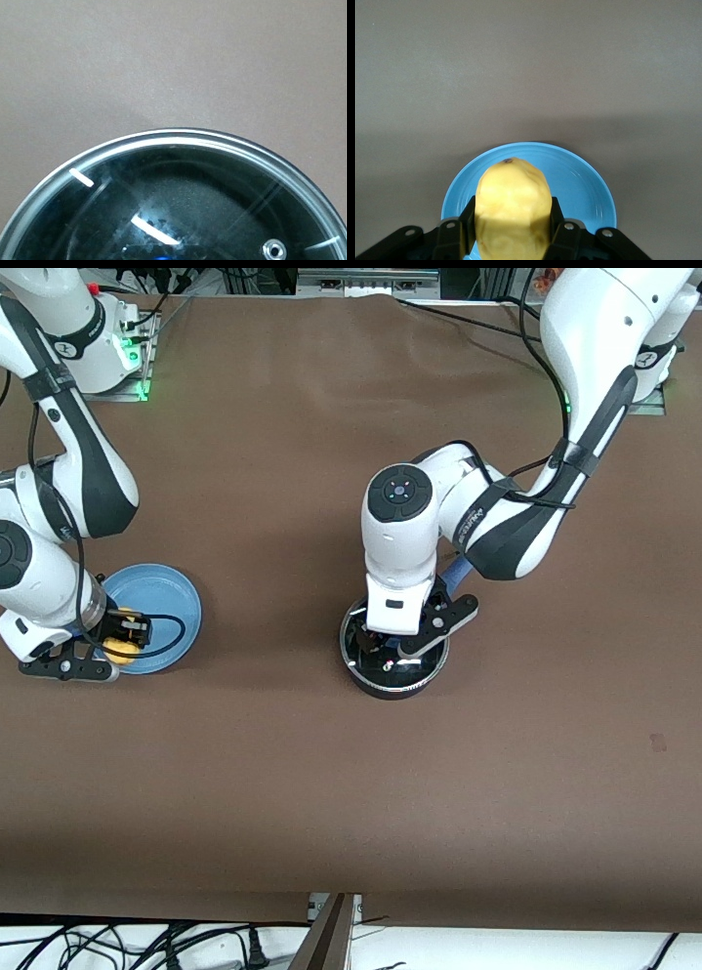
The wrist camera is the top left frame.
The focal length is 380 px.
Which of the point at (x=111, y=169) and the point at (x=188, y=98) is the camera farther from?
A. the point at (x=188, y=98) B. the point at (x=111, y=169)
A

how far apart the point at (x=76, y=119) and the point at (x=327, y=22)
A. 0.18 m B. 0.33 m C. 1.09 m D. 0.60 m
A

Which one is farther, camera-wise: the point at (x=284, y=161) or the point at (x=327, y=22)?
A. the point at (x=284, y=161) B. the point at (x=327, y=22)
B

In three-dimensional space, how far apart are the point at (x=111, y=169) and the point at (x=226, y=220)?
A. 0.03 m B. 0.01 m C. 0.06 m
C

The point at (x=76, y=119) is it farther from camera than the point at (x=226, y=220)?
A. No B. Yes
B

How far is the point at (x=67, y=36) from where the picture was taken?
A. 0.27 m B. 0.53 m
A

